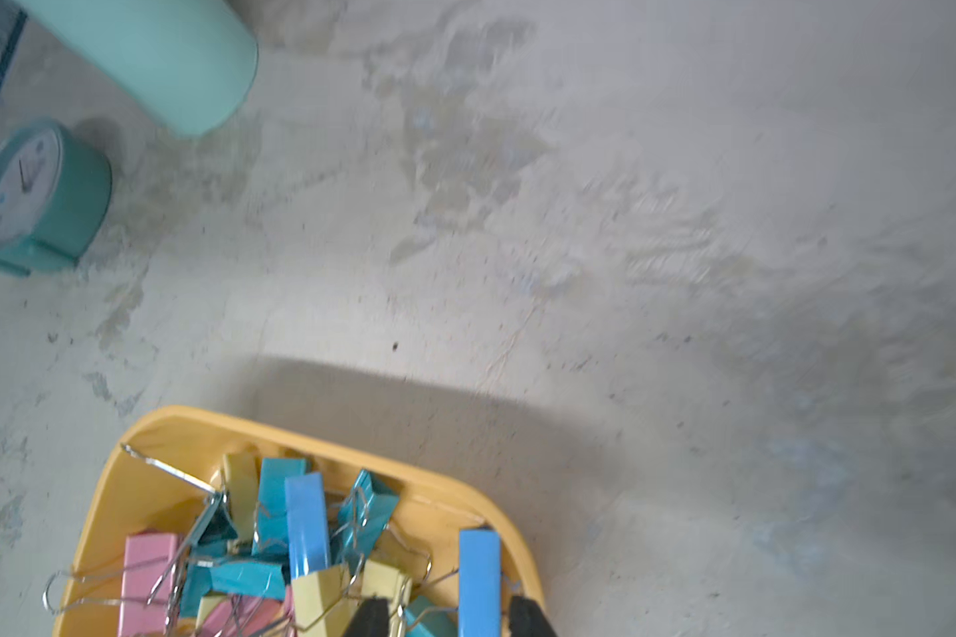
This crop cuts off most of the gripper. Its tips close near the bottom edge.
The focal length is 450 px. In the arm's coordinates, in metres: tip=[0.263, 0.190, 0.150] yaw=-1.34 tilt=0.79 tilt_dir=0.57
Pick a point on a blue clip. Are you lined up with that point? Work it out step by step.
Blue clip: pixel (479, 542)
Going straight down, the gripper lands at: (517, 579)
Error right in the image ≈ -0.019 m
Error up in the image ≈ 0.011 m
Image right, in the arm's axes = (cos(yaw), sin(yaw)) = (cos(-1.34), sin(-1.34)) = (0.229, -0.973)
Image up, in the arm's axes = (-sin(yaw), cos(yaw)) = (0.973, 0.229)
Move = error right * image right + error up * image up = -0.019 * (0.229, -0.973) + 0.011 * (0.973, 0.229) = (0.006, 0.021) m
Goal = tip + move = (0.263, 0.190) + (0.006, 0.021) = (0.269, 0.211) m
Distance to move = sqrt(0.006^2 + 0.021^2) = 0.022 m
Lined up (within 0.02 m)? 0.022 >= 0.02, so no
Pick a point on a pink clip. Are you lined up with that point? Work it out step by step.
Pink clip: pixel (151, 548)
Going straight down, the gripper lands at: (517, 579)
Error right in the image ≈ -0.213 m
Error up in the image ≈ 0.001 m
Image right, in the arm's axes = (cos(yaw), sin(yaw)) = (cos(-1.34), sin(-1.34)) = (0.229, -0.973)
Image up, in the arm's axes = (-sin(yaw), cos(yaw)) = (0.973, 0.229)
Move = error right * image right + error up * image up = -0.213 * (0.229, -0.973) + 0.001 * (0.973, 0.229) = (-0.048, 0.207) m
Goal = tip + move = (0.263, 0.190) + (-0.048, 0.207) = (0.215, 0.397) m
Distance to move = sqrt((-0.048)^2 + 0.207^2) = 0.212 m
Lined up (within 0.02 m)? 0.212 >= 0.02, so no
